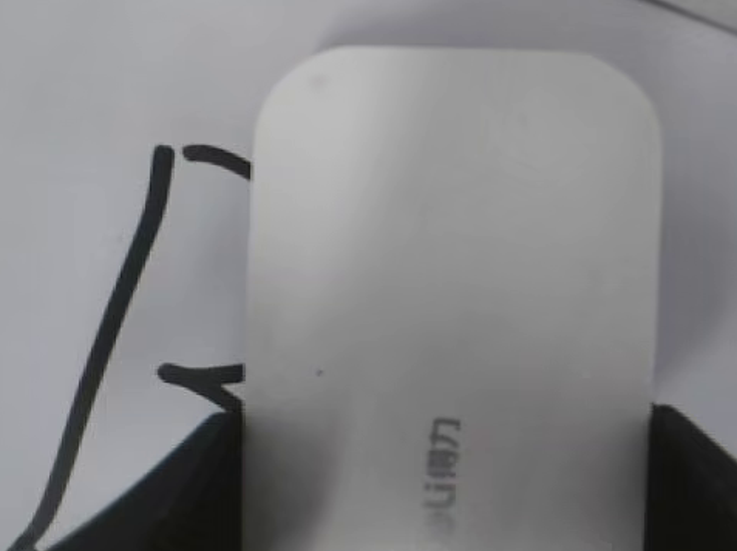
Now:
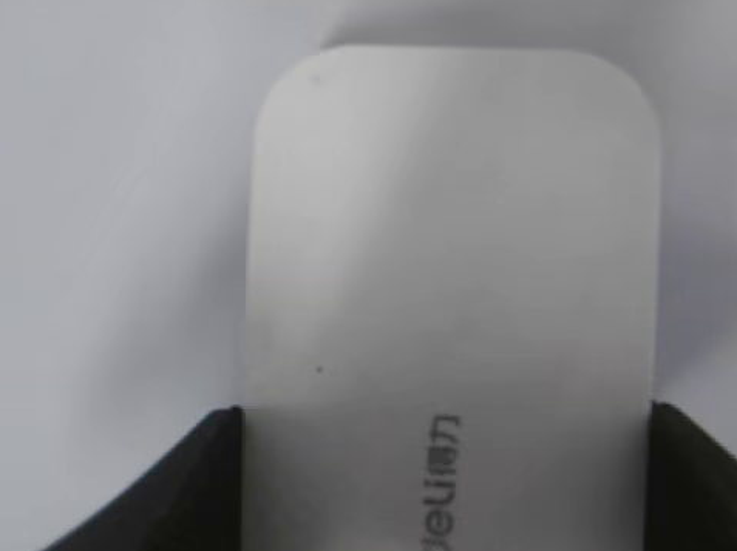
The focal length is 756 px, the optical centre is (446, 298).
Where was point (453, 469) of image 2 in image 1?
moved
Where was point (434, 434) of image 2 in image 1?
moved
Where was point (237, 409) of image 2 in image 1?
on the gripper
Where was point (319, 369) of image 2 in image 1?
moved
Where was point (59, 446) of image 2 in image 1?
out of view
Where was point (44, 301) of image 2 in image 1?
out of view
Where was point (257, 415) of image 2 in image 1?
moved
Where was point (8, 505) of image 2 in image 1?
out of view
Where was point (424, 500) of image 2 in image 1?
moved
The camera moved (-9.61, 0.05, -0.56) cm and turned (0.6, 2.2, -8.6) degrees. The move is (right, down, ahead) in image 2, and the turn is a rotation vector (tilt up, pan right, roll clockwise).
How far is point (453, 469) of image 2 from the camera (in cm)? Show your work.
Same point in image 1: it moved, so can't triangulate
Depth by eye ≈ 10.8 cm
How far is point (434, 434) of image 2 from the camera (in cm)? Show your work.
Same point in image 1: it moved, so can't triangulate
Depth by eye ≈ 10.8 cm
